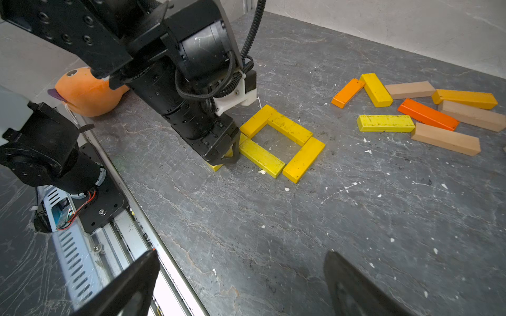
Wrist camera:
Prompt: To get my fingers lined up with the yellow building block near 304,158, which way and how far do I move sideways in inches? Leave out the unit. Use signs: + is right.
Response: 4.2

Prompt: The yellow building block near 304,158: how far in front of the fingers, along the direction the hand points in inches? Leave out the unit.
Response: 8.6

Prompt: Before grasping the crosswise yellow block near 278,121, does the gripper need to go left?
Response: No

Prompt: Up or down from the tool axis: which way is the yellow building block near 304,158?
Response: down

